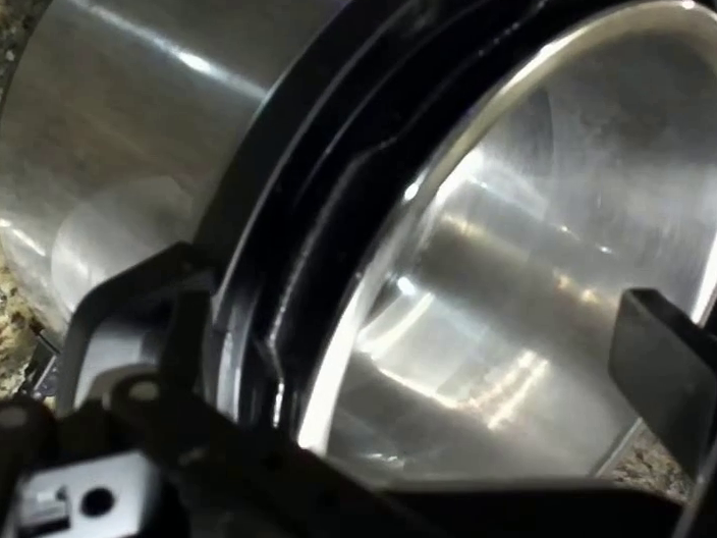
Is it more than 0.7 m from the camera to the spot at (519, 234)? True or false? Answer: false
Is it more than 0.15 m from the camera to the spot at (84, 41)? True or false? Answer: true
Is it more than 0.2 m from the camera to the spot at (600, 84)? True or false? Answer: true
Is it more than 0.3 m from the camera to the spot at (103, 152)? True or false? Answer: false
Is it more than 0.2 m from the camera to the spot at (624, 442)? True or false? Answer: true
Is it more than 0.15 m from the camera to the spot at (578, 408)? True or false? Answer: true
How much distance separates the camera from the spot at (695, 168)? (Unit: metres) Answer: Its depth is about 0.27 m.
